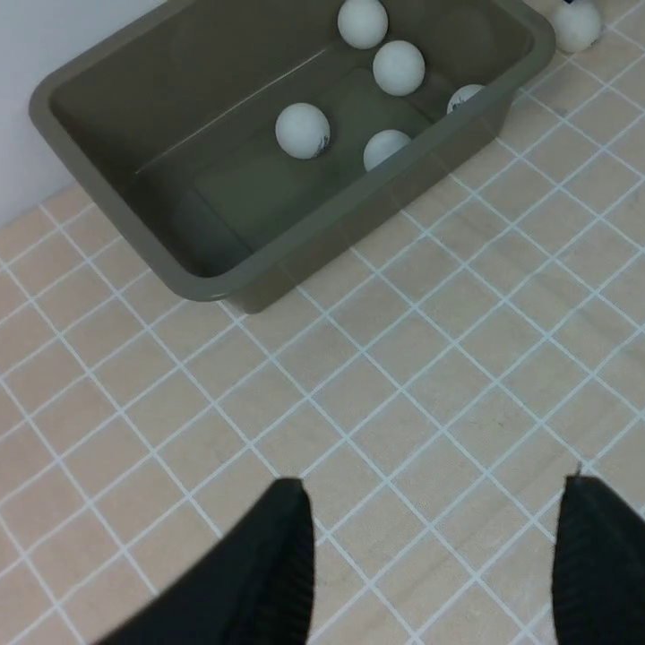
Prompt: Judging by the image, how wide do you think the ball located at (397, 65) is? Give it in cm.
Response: It measures about 3.9 centimetres.

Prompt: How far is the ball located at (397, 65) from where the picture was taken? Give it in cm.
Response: 60.8 centimetres or so.

